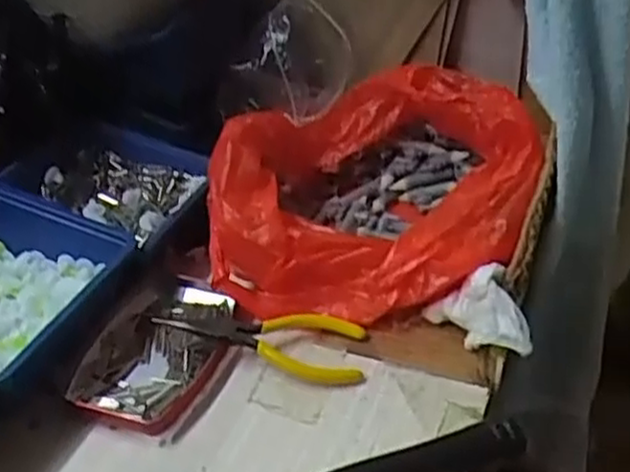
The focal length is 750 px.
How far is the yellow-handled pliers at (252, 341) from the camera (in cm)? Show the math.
Edges: (151, 318), (364, 379)
Real size across the view ≈ 13.6 cm
Apparent size = √((364 − 151)² + (379 − 318)²) = 222 px
Distance from the camera = focal length × real size / apparent size = 750 × 13.6 / 222 = 45.9 cm
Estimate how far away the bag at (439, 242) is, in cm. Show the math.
Edges: (209, 248), (543, 147)
Real size across the view ≈ 24.4 cm
Apparent size = √((543 − 209)² + (248 − 147)²) = 349 px
Distance from the camera = focal length × real size / apparent size = 750 × 24.4 / 349 = 52.4 cm
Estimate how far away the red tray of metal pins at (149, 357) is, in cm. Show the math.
Edges: (203, 290), (107, 424)
Real size across the view ≈ 10.3 cm
Apparent size = √((203 − 107)² + (424 − 290)²) = 165 px
Distance from the camera = focal length × real size / apparent size = 750 × 10.3 / 165 = 46.8 cm
